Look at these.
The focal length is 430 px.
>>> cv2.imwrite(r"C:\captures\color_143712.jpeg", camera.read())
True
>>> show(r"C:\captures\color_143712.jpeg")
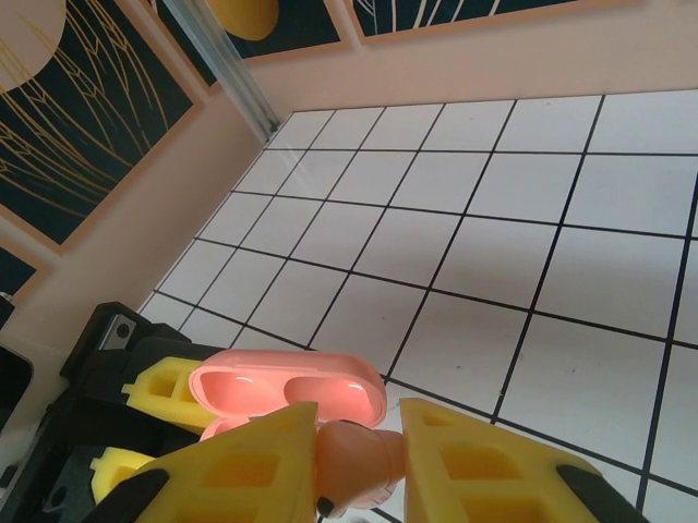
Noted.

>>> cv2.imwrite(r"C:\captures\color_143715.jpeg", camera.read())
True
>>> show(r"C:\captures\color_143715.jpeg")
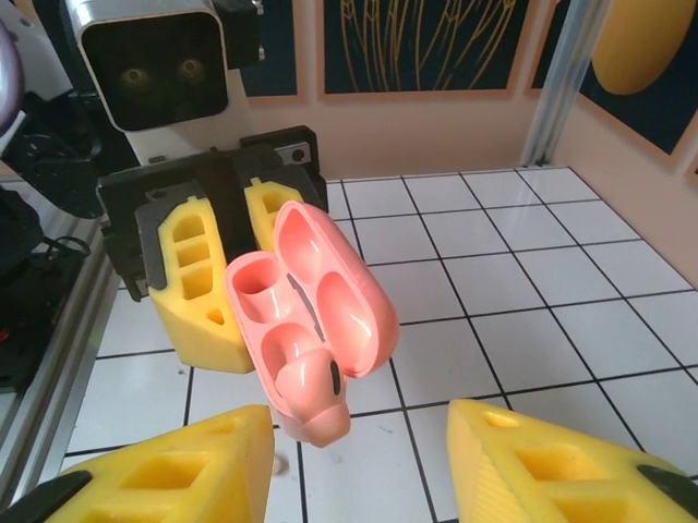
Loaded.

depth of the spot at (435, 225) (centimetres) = 61.5
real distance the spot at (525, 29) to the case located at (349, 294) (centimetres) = 71.9
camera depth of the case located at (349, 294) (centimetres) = 11.3
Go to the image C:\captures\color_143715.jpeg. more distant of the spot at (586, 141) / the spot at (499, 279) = spot at (586, 141)
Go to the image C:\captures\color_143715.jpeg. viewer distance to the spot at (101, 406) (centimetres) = 39.7
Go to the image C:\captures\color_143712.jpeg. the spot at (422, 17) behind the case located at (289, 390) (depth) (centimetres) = 40.5
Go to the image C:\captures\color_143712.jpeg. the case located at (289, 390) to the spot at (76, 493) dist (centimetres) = 8.0
